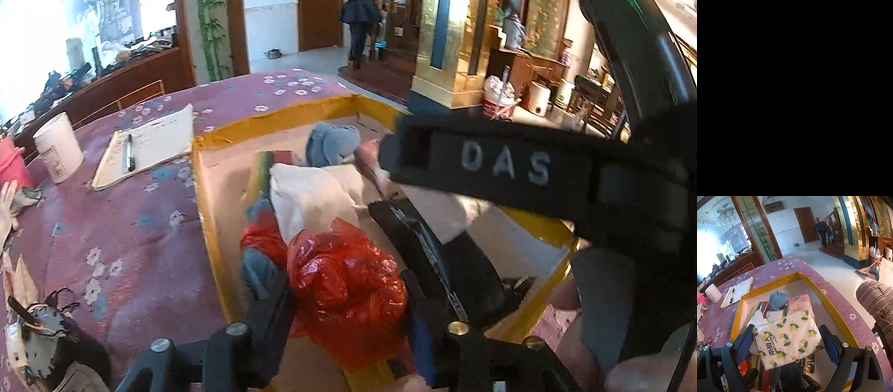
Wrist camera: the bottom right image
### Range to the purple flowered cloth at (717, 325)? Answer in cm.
approx. 26.6 centimeters

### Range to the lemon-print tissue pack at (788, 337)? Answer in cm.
approx. 8.9 centimeters

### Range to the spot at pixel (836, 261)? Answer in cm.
approx. 199.4 centimeters

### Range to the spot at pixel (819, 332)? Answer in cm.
approx. 9.6 centimeters

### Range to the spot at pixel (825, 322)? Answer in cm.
approx. 17.8 centimeters

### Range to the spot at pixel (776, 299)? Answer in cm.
approx. 21.7 centimeters

